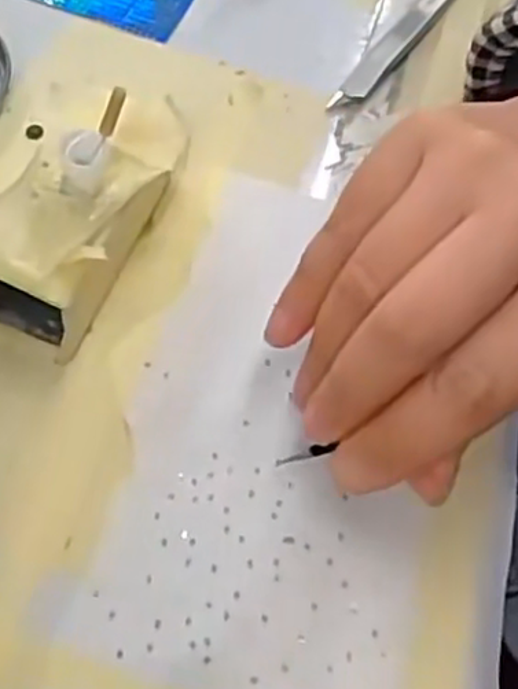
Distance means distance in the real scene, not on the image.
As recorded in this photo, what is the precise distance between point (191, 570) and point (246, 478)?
28 mm

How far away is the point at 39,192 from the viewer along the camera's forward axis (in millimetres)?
245

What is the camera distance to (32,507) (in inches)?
9.31

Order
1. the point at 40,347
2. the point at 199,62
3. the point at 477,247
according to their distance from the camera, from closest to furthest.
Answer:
the point at 477,247 → the point at 40,347 → the point at 199,62

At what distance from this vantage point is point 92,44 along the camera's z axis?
0.323m

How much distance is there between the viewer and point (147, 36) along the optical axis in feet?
1.078

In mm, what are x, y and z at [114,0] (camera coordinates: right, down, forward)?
(-59, -142, 335)

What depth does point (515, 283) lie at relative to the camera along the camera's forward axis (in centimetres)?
20.6

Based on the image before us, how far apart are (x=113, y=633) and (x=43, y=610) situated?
0.059 ft

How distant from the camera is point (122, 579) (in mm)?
233

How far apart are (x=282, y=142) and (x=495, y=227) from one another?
4.89 inches

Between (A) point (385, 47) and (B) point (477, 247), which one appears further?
(A) point (385, 47)

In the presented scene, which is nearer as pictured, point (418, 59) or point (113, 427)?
point (113, 427)

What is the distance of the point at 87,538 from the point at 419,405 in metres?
0.092

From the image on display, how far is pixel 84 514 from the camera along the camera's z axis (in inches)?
9.39

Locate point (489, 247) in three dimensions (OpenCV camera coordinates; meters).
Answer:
(0.054, -0.024, 0.207)

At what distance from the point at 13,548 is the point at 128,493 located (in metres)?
0.033

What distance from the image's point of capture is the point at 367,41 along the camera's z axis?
13.59 inches

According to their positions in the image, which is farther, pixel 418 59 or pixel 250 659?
pixel 418 59

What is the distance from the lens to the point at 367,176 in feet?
0.751

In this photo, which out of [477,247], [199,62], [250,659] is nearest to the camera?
[477,247]

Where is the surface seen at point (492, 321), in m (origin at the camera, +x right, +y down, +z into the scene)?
(0.053, -0.006, 0.207)

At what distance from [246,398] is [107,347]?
0.143 feet
